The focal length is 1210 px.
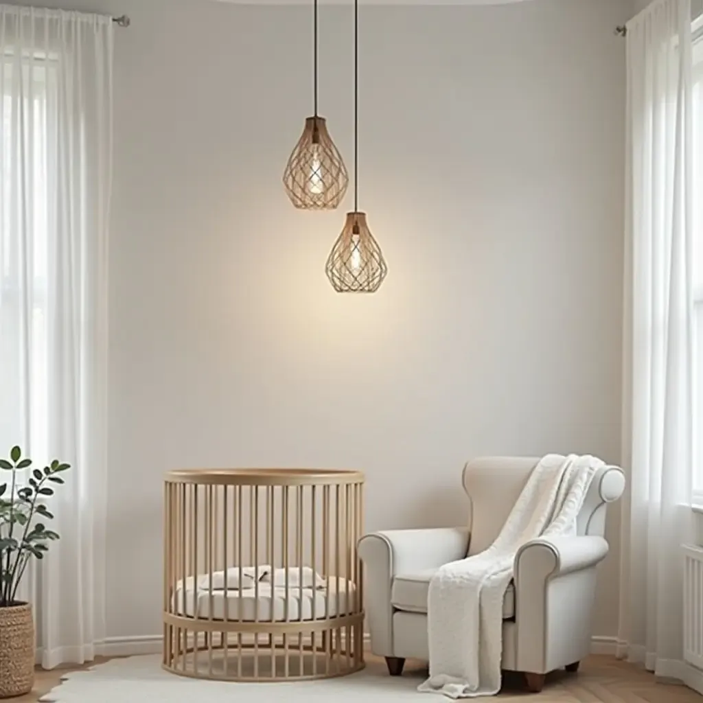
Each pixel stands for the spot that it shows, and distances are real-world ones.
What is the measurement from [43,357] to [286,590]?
141 centimetres

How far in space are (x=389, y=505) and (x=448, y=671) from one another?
1.06 m

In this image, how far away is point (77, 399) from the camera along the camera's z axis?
16.0 ft

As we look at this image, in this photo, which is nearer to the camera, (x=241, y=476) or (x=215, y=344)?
(x=241, y=476)

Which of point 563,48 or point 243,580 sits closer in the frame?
point 243,580

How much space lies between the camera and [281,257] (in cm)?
525

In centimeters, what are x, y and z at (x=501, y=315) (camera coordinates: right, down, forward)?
(65, -16, 527)

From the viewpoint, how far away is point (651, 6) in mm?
4848

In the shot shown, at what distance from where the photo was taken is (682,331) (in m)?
4.53

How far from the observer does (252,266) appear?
5223 millimetres

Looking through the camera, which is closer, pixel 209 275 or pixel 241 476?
pixel 241 476

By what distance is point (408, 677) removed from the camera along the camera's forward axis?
14.9 ft

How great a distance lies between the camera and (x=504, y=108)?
17.4 feet

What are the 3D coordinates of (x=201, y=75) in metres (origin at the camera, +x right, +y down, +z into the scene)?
(-0.65, -1.19, 5.21)

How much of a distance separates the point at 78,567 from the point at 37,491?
1.80 ft

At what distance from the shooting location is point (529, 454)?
17.2ft

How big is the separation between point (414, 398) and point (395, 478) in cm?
36

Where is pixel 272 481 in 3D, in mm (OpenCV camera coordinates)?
(-286, 469, 4355)

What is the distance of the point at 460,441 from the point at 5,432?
1900 mm

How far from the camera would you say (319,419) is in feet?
17.1

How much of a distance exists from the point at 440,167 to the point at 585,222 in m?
0.68
